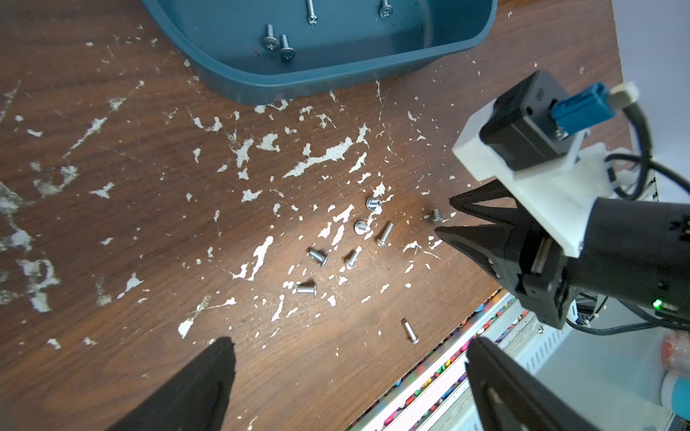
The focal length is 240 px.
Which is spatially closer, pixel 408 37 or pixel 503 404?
pixel 503 404

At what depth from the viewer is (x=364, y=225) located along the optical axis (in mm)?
222

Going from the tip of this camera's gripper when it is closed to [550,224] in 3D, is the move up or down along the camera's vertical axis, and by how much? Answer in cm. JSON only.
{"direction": "up", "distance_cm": 4.4}

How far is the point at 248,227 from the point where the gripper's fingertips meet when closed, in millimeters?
123

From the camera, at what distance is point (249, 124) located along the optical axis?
18.1cm

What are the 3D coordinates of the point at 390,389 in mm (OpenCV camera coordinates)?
(44, 169, 246)

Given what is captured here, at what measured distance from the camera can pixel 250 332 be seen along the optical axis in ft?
0.61

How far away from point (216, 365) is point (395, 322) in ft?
0.63

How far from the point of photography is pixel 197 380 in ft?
0.24

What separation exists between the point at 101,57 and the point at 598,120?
264mm

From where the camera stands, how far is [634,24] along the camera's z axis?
40.4 cm

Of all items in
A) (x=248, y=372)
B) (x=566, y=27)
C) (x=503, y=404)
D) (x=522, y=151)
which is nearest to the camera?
(x=503, y=404)

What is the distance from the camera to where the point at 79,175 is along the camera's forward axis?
0.14 meters

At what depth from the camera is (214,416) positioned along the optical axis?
3.22 inches

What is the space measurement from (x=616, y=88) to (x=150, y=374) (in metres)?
0.28

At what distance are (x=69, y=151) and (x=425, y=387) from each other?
13.59 inches

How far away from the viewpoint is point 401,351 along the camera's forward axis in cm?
24.5

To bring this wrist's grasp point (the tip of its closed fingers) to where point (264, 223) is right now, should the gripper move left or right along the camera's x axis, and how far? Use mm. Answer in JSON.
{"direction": "left", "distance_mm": 65}

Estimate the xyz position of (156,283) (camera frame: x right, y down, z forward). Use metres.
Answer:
(-0.128, 0.044, 0.161)

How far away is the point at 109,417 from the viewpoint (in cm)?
15.3

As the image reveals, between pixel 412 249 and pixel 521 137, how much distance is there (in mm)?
151

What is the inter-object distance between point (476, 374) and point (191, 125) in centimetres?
20.7

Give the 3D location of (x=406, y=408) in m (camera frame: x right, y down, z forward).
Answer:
(0.061, 0.189, 0.250)

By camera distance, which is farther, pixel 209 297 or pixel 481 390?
pixel 209 297

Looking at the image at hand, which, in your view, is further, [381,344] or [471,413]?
[471,413]

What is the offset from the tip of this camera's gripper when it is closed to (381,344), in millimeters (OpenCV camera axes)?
(32, 69, 140)

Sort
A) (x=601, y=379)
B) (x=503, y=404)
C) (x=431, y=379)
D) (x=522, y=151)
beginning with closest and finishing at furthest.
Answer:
(x=503, y=404)
(x=522, y=151)
(x=431, y=379)
(x=601, y=379)
